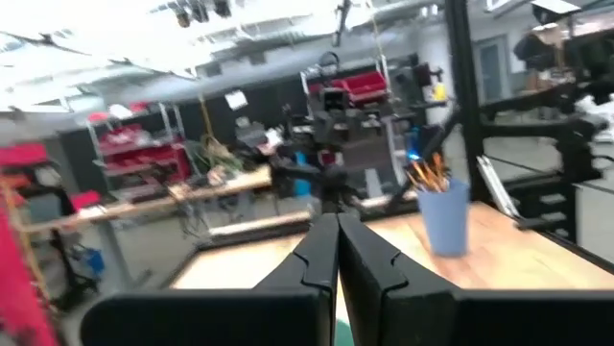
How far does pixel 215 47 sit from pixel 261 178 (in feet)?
11.777

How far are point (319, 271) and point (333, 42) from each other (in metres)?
5.376

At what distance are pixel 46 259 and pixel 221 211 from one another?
4.744 feet

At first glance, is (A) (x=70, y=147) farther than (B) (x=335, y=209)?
Yes

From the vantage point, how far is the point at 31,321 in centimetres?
24.1

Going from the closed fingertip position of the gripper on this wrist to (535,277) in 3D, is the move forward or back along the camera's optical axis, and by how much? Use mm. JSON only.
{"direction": "forward", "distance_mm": 326}

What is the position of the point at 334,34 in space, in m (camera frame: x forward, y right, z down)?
(4.969, 0.398, -2.270)

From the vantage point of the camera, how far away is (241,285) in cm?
59.5

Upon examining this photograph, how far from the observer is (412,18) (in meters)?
4.941

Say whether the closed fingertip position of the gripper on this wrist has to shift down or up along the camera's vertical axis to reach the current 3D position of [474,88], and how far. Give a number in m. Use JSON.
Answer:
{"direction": "up", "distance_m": 0.216}

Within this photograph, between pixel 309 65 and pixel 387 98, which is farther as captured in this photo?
pixel 309 65

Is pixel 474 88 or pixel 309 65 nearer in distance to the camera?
pixel 474 88

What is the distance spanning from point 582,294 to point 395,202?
2.493ft

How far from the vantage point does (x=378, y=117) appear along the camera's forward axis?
2.079ft

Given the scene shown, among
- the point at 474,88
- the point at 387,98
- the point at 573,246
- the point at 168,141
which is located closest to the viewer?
the point at 573,246

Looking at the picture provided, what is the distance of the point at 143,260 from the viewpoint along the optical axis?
10.914 ft

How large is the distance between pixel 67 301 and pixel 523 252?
10.506 feet

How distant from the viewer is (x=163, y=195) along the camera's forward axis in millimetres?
2213

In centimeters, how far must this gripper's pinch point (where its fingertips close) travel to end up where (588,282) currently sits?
47.6

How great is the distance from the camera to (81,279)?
2.688m

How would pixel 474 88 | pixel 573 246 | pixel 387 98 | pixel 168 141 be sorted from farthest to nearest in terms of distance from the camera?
pixel 168 141 > pixel 387 98 > pixel 474 88 > pixel 573 246

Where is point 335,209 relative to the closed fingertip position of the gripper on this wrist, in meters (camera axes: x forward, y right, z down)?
(0.681, 0.055, 0.065)

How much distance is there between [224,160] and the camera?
3.071 meters

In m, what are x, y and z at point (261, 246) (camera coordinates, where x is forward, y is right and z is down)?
(0.770, -0.119, 0.175)

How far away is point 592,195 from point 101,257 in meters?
4.485

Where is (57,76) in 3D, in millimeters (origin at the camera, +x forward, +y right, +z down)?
(4749, -3904, -1533)

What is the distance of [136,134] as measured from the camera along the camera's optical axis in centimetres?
480.1
